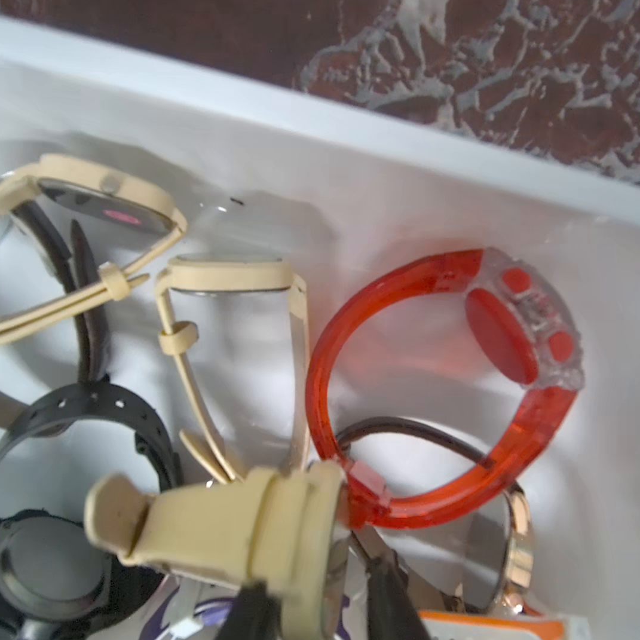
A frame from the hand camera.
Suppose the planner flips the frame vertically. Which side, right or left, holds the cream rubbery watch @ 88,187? Left
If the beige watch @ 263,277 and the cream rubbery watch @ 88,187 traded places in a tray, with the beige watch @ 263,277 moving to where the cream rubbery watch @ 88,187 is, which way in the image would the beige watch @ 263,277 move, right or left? Left
